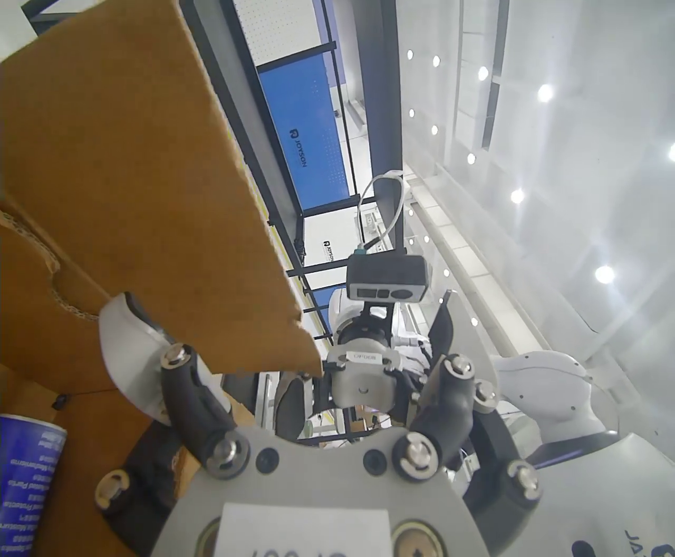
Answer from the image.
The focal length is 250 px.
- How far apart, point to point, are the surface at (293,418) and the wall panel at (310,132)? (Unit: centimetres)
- Somewhere around 292.8cm.
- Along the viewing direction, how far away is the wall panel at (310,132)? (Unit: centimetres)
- The wall panel at (310,132) sits about 259.3cm away.
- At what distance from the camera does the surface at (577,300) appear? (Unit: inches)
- About 137.6in.
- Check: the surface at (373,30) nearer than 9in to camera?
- Nope.
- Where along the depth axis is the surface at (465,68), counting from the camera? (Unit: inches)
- About 161.5in from the camera.
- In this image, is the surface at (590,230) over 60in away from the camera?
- Yep.
